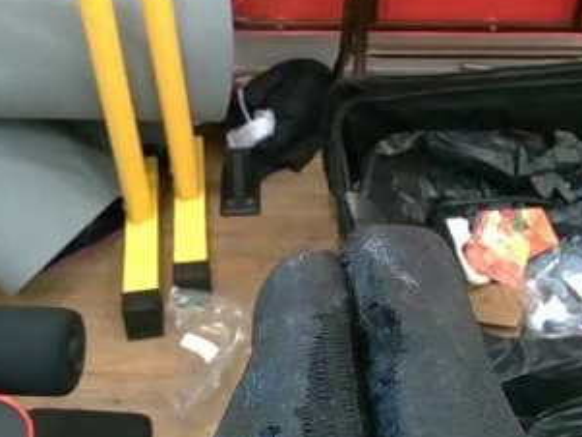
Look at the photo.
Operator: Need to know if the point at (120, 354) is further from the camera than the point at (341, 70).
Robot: No.
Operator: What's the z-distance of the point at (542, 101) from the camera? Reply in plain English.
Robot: About 101.7 cm.
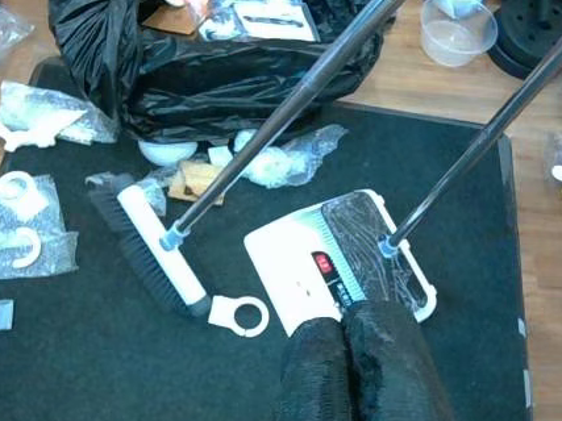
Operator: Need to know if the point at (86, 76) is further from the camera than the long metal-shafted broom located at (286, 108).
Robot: Yes.
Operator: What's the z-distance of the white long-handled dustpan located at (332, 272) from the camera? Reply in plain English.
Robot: About 88.0 cm.
